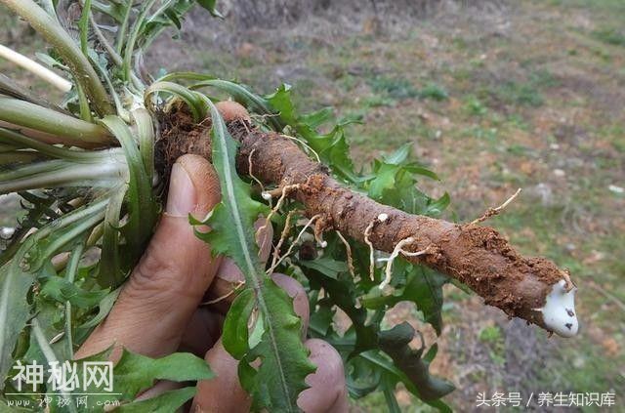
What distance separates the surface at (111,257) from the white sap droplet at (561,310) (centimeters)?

Around 15.9 centimeters.

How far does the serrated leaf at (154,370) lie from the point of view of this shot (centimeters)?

Around 27.9 centimeters.

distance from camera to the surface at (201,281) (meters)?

Around 0.319 meters.

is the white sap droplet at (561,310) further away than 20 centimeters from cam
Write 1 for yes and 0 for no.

1

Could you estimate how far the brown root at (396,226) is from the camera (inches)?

Around 11.5 inches.

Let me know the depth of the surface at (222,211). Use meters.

Around 0.292 meters.

